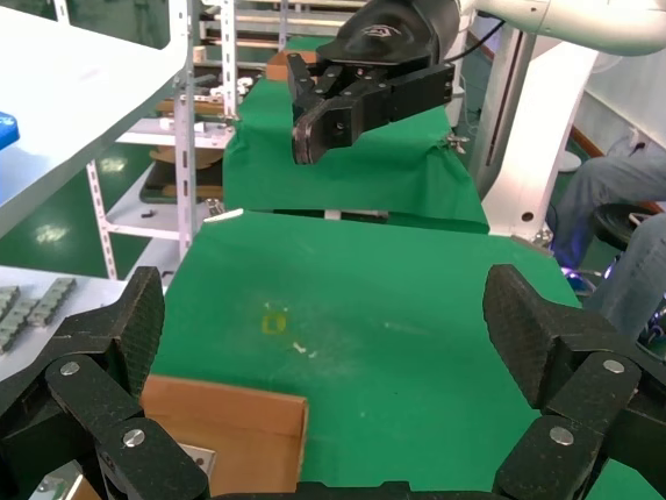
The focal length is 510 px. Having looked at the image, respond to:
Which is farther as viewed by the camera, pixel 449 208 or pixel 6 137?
pixel 449 208

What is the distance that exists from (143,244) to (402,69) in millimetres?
1853

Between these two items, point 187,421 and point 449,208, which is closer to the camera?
point 187,421

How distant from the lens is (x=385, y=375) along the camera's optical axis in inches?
24.57

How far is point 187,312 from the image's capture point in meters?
0.666

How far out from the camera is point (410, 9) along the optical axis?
14.01 inches

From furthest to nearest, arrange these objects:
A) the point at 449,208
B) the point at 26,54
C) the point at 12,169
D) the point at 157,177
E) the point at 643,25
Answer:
the point at 157,177 → the point at 449,208 → the point at 26,54 → the point at 643,25 → the point at 12,169

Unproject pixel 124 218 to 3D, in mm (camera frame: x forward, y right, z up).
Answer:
(1522, -649, 100)

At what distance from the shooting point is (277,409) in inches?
20.14

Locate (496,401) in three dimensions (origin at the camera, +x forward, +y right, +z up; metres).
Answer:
(0.617, 0.192, -0.180)

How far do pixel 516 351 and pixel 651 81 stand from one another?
127.32 inches

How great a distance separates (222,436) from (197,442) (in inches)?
1.05

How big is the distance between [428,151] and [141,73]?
858 mm

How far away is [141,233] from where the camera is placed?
149.7 centimetres

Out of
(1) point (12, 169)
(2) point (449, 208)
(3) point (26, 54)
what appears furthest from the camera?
(2) point (449, 208)

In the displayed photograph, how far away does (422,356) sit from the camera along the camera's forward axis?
65.8 centimetres

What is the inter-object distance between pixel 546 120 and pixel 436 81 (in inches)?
61.10

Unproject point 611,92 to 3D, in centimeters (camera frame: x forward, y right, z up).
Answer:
(314.3, 164.6, 93.7)

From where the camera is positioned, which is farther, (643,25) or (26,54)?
(26,54)

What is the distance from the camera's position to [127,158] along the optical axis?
2689 millimetres

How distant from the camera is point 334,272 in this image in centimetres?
77.8

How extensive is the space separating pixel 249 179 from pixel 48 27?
2.302 feet

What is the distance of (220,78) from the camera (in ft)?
5.559
